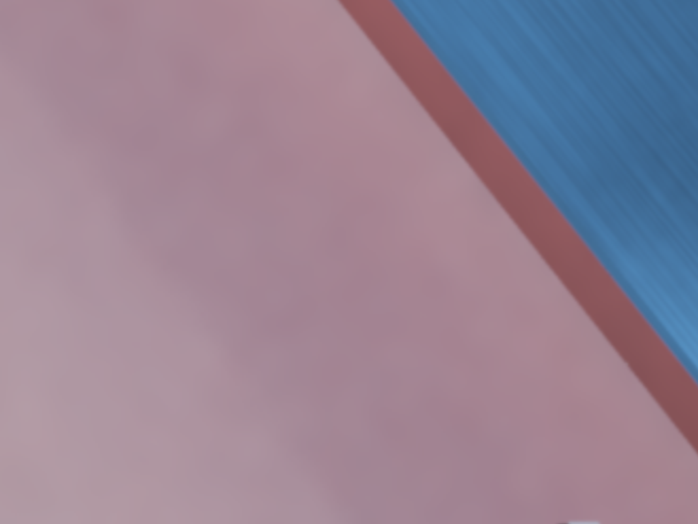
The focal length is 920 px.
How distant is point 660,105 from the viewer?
144 mm

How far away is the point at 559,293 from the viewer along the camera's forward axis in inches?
31.71

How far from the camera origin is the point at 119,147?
35.6 centimetres

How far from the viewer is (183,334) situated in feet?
1.022

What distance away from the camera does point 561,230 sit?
0.836 metres

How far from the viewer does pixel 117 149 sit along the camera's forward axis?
0.354 m

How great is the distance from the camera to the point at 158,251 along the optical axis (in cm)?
33.1
